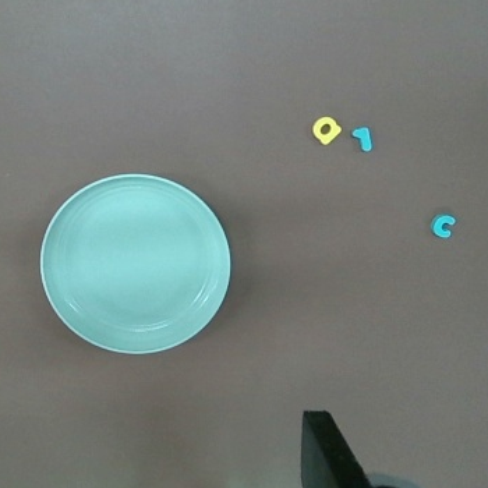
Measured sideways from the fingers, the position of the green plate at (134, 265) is 38 millimetres left.
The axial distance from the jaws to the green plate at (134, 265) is 419 millimetres.
